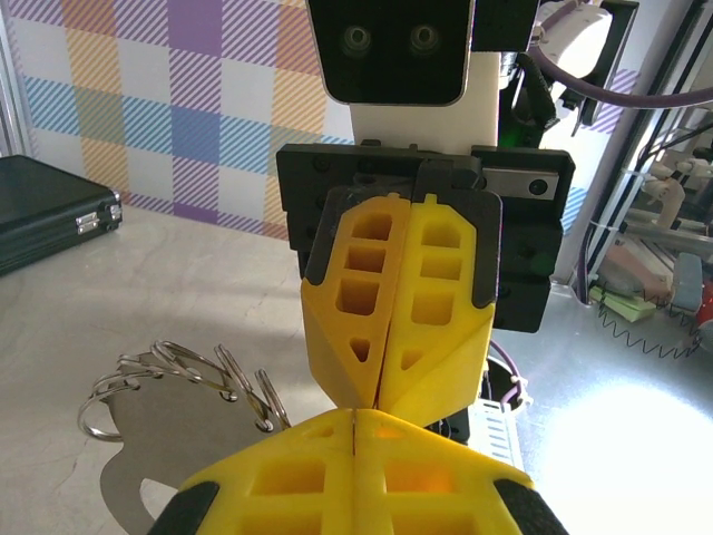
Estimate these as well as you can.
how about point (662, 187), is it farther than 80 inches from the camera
No.
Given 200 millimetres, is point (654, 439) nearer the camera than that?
No.
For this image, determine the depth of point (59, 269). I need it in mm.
Roughly 557 millimetres.
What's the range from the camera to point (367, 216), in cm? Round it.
The camera is 13 centimetres from point (367, 216).
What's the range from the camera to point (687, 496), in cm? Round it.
Close to 42 centimetres.
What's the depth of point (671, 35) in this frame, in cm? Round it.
57 centimetres from the camera.
